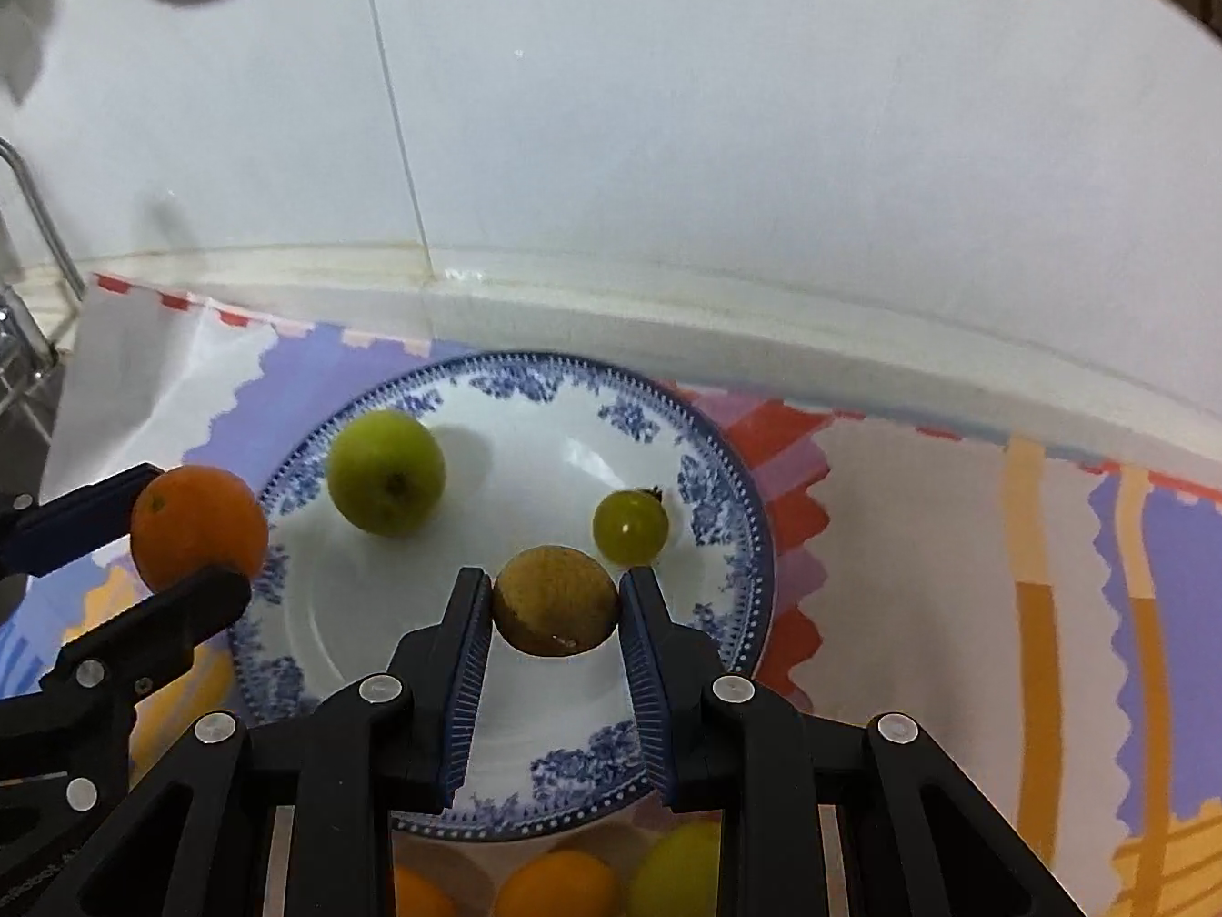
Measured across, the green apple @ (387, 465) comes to 5 centimeters.
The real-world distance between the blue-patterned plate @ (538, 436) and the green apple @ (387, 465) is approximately 8 centimeters.
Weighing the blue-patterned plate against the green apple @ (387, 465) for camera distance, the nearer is the green apple.
